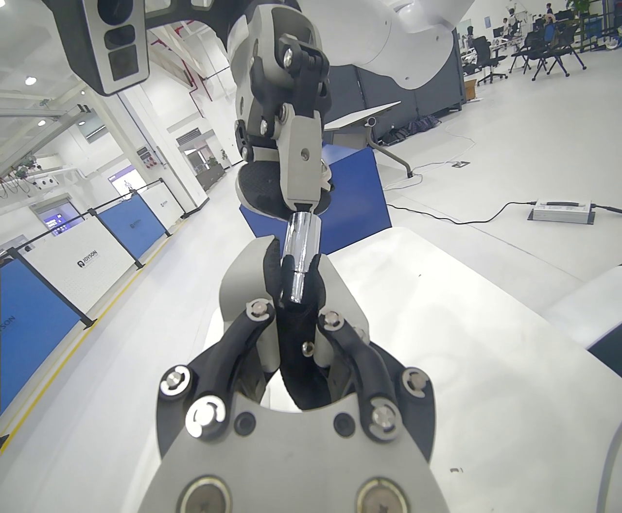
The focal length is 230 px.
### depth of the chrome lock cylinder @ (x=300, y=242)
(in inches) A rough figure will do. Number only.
5

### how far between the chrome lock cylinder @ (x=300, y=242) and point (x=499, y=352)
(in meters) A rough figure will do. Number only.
0.34

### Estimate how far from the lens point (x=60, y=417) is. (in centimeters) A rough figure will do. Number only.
150

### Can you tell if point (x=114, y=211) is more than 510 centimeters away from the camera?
Nope

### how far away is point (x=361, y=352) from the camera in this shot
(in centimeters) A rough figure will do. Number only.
8

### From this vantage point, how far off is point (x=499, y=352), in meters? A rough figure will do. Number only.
0.29

